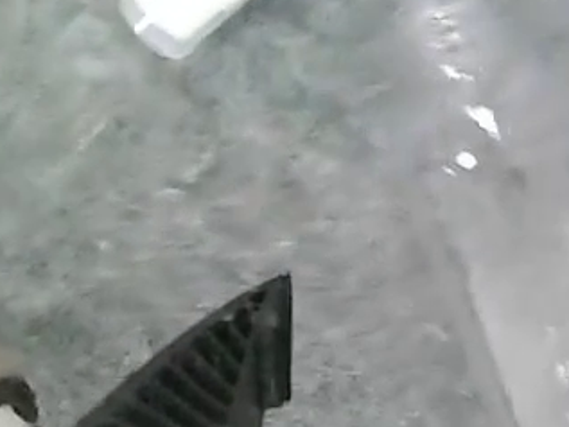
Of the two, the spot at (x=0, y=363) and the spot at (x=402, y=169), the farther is the spot at (x=0, y=363).
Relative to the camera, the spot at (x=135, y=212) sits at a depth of twenty centimetres.
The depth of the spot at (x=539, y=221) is twenty centimetres.
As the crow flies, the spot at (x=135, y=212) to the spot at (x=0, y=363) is six centimetres.
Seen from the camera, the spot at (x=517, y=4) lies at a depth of eighteen centimetres.
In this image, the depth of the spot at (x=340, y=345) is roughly twenty-two centimetres.
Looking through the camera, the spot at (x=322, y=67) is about nineteen centimetres away.
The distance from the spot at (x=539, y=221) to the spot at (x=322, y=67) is seven centimetres.
